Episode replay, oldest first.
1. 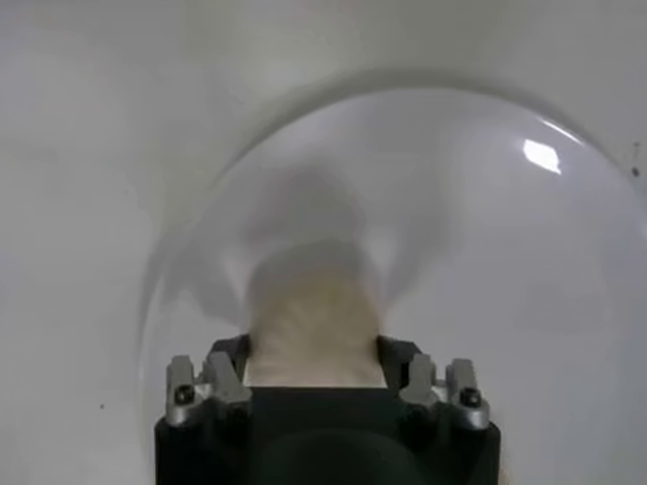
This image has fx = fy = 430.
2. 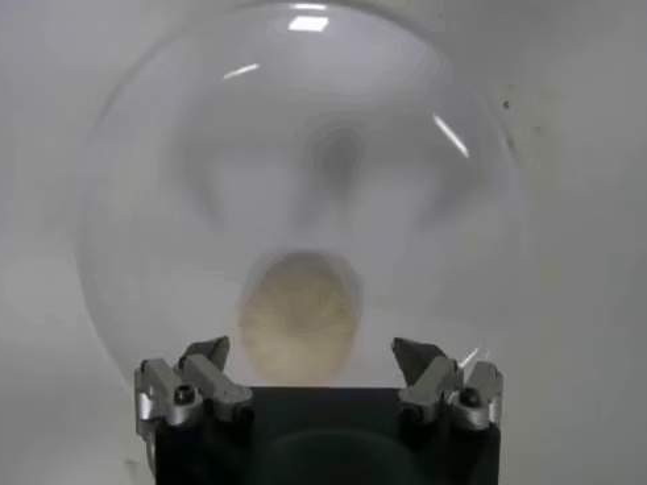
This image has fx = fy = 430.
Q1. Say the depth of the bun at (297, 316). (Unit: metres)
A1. 0.318

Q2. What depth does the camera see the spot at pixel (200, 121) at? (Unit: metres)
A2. 0.305

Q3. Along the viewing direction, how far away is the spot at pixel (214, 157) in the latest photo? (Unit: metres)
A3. 0.309

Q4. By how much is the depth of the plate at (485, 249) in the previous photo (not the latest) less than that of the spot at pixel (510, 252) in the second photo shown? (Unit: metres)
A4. 0.075

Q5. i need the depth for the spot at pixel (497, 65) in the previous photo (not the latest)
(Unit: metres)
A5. 0.273

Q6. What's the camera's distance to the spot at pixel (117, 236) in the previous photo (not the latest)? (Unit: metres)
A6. 0.238

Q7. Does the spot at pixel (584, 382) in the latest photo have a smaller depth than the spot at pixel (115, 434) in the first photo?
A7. no

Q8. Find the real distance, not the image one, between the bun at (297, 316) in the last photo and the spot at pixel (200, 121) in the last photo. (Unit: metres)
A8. 0.158

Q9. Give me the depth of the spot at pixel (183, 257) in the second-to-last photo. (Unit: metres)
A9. 0.232

